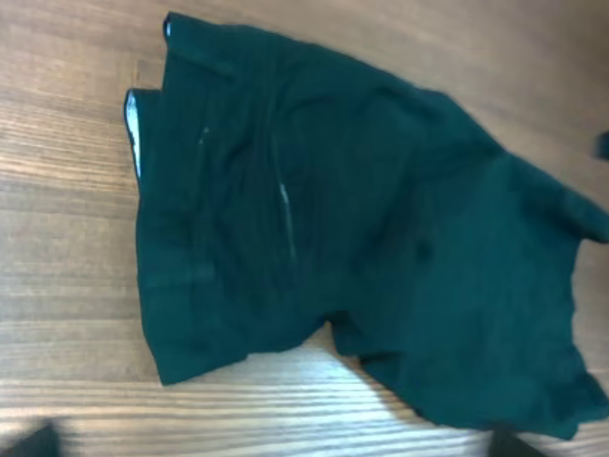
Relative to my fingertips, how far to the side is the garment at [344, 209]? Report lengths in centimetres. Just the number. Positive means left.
-5.4
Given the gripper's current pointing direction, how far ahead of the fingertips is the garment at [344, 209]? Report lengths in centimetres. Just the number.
30.4
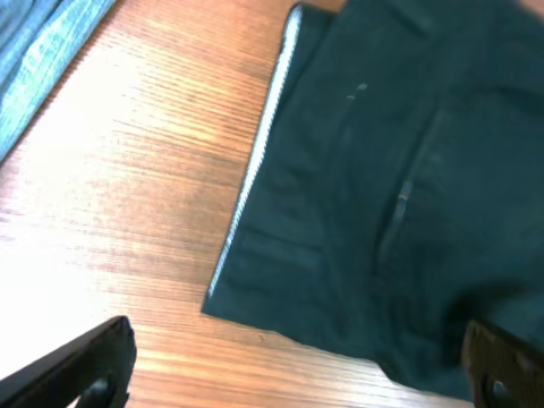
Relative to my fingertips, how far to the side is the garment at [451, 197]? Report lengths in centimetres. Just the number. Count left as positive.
-10.7
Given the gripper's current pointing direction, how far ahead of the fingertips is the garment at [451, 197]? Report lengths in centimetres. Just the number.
16.8
